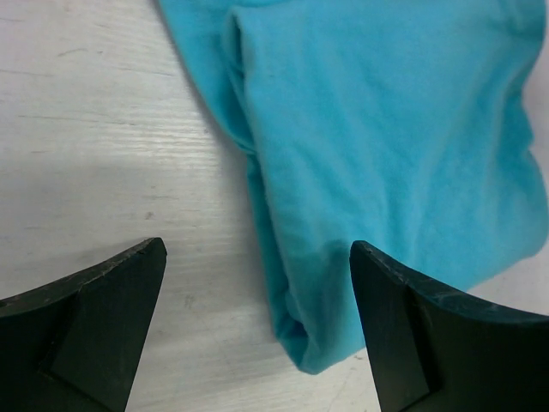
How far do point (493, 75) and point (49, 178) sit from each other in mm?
240

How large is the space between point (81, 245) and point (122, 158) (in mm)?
40

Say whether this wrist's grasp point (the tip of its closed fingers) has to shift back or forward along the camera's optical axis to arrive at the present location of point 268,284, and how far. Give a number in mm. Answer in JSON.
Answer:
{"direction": "forward", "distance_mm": 21}

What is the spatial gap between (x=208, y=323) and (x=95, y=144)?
96mm

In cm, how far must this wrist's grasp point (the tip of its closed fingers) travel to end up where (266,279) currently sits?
2.9

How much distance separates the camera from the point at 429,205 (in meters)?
0.185

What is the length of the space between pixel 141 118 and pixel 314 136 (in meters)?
0.076

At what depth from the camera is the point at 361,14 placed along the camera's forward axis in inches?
6.46

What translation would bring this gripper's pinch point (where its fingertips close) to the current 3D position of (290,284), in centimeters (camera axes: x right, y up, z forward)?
(1.5, -1.7, 0.1)

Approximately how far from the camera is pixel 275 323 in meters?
0.175

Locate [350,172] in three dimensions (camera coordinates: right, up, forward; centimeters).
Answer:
(3.9, 1.7, 15.9)

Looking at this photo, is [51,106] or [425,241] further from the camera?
[425,241]

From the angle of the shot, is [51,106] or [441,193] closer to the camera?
[51,106]

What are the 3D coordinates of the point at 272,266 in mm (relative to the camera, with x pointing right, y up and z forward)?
(2, -28, 167)

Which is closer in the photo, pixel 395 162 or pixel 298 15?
pixel 298 15

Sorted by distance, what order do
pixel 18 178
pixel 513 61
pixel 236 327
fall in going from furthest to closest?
pixel 513 61, pixel 236 327, pixel 18 178

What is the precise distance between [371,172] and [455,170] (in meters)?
0.061

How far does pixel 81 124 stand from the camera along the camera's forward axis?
136mm

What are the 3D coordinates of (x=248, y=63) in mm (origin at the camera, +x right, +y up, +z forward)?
(-8, 59, 135)

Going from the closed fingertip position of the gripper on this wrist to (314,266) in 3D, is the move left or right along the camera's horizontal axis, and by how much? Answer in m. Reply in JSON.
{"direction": "right", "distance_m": 0.026}

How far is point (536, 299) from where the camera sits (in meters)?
0.269

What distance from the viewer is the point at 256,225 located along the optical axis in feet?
0.540

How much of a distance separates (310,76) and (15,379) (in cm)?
14.3

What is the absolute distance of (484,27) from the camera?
19.4 cm

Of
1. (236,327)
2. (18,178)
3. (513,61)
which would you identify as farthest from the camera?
(513,61)

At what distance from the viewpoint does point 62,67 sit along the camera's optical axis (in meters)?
0.132

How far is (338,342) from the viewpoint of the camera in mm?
153
